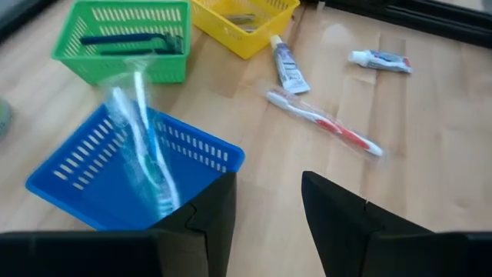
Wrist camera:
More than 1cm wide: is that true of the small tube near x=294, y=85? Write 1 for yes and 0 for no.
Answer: 1
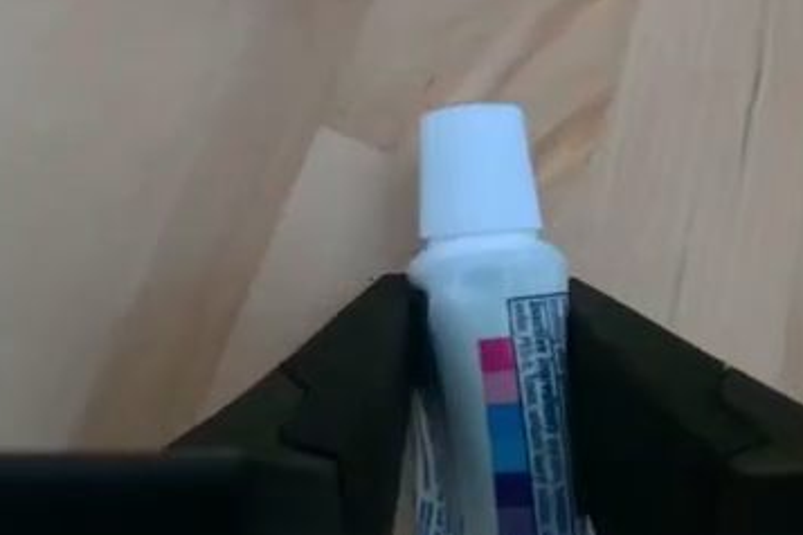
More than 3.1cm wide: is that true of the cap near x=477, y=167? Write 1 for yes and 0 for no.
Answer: 0
